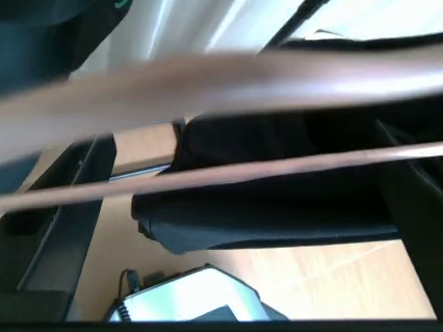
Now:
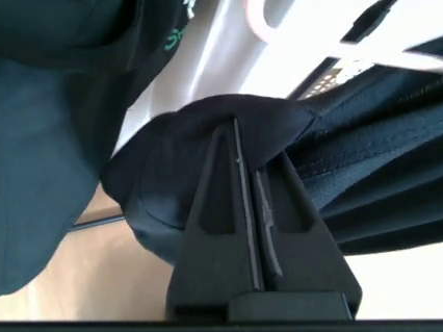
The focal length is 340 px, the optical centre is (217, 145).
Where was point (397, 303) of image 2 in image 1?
[345, 265]
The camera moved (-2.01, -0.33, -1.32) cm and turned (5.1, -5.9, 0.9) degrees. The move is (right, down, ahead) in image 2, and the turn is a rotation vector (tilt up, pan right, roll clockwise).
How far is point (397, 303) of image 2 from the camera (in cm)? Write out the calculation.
In image 1: (345, 265)
Lens distortion: small
With the camera's turn undone = (345, 265) rotated by (-5.1, 5.9, -0.9) degrees = (395, 304)
Parallax in x = 395 - 397 = -2 px, too small to triangulate
Depth ≈ 123.5 cm
